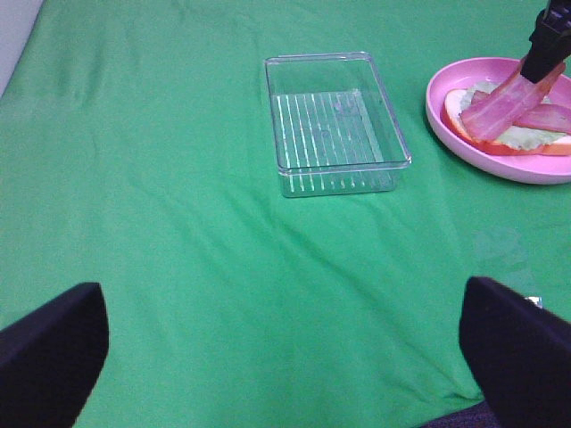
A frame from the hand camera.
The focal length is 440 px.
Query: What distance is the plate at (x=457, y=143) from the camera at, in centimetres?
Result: 48 centimetres
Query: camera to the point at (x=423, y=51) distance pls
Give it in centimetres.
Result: 64 centimetres
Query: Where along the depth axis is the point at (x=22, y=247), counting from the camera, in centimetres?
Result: 41 centimetres
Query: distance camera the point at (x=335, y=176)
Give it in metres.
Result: 0.44 metres
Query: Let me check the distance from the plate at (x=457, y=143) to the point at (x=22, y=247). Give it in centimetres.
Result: 45 centimetres
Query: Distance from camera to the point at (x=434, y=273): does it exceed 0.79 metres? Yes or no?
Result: No
